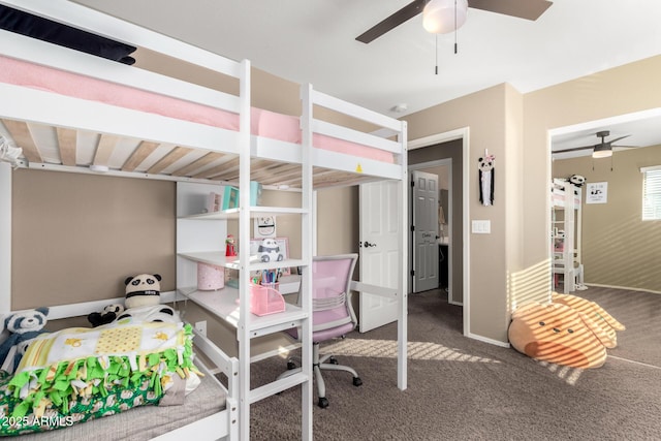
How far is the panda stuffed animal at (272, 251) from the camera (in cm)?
142.9
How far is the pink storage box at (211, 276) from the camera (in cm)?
200.8
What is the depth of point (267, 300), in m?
1.449
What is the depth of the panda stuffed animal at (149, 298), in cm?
183.0
